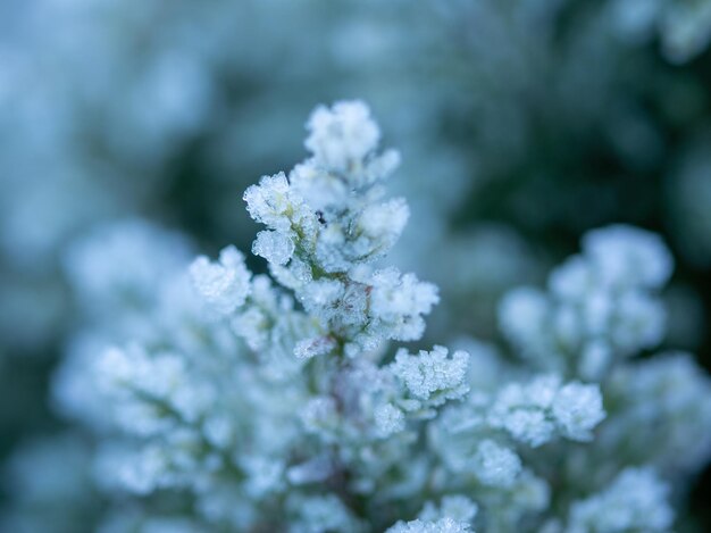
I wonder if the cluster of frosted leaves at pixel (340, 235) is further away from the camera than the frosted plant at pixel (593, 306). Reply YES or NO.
NO
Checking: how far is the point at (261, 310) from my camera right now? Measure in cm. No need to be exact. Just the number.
14
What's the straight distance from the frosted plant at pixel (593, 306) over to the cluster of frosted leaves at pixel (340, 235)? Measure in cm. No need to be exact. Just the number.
5
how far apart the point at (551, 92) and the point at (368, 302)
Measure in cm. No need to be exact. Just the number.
10
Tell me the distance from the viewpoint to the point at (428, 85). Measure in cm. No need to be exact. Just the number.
22
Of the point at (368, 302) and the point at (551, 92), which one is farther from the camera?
point at (551, 92)
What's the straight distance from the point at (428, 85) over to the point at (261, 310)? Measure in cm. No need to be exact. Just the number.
9
